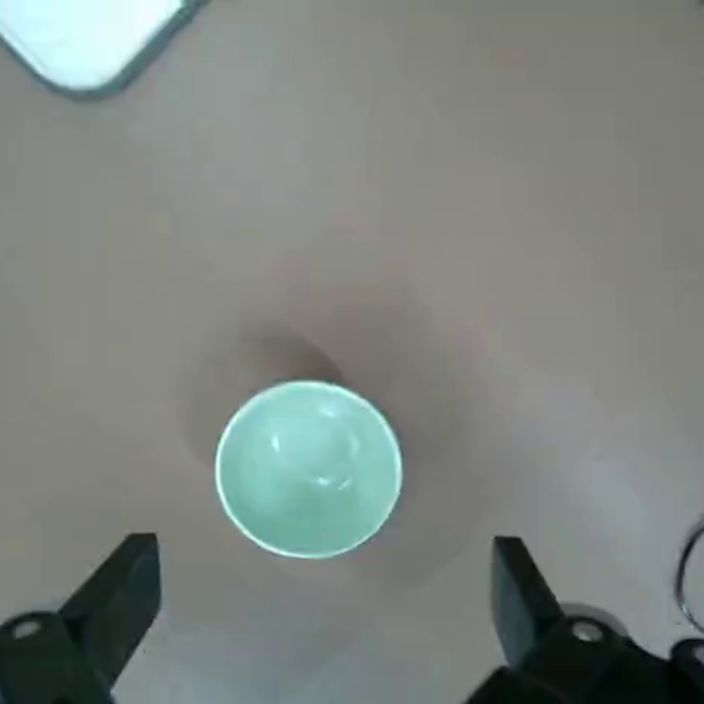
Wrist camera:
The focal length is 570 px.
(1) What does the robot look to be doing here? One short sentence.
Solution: It seems to be lining up to pick up the light green bowl or cup.
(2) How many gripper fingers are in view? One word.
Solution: Two
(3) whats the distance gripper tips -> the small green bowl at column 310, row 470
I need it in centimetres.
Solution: about 26.6 cm
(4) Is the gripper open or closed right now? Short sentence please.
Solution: The gripper is open.
